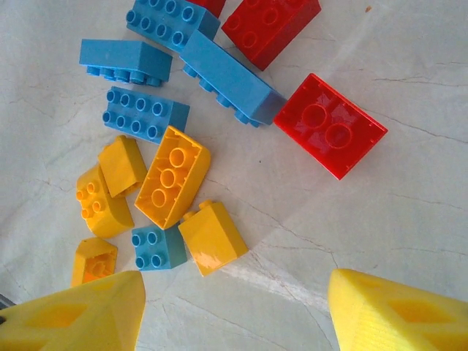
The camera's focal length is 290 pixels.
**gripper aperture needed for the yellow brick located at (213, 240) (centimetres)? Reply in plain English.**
I'd put it at 3.5 cm.

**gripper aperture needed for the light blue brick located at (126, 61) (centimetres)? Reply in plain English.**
I'd put it at 2.9 cm.

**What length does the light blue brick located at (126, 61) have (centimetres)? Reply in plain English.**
Somewhere around 6.9 cm.

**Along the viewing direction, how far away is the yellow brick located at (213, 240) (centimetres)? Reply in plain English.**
The depth is 18.4 cm.

